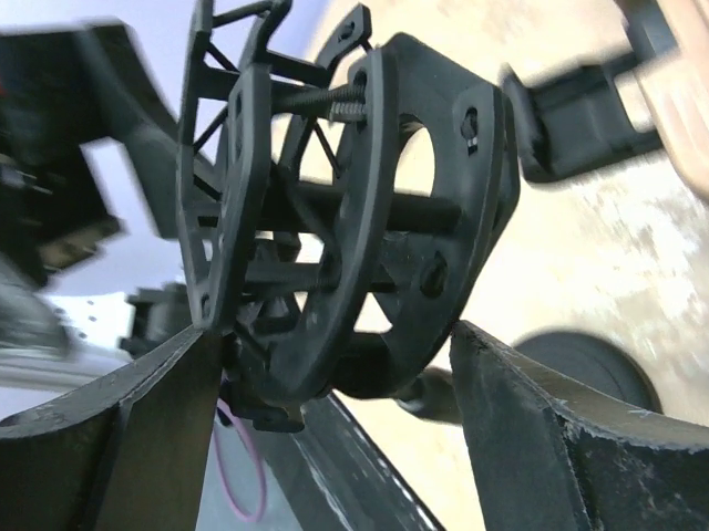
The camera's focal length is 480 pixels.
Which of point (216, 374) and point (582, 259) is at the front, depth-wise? Point (216, 374)
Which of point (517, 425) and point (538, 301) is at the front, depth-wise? Point (517, 425)
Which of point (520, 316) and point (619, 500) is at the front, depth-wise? Point (619, 500)
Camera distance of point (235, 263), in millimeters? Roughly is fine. 110 mm
